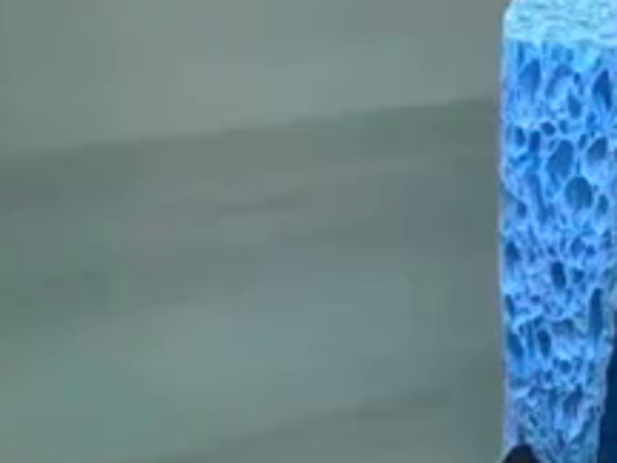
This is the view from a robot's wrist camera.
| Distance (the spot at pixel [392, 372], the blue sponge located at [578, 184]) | 9.8 centimetres |
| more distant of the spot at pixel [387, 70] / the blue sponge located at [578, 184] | The spot at pixel [387, 70] |
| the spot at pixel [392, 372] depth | 17.7 centimetres |
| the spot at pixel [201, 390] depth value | 18.7 centimetres |
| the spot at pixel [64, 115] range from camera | 17.5 centimetres |
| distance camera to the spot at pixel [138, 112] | 17.2 centimetres |
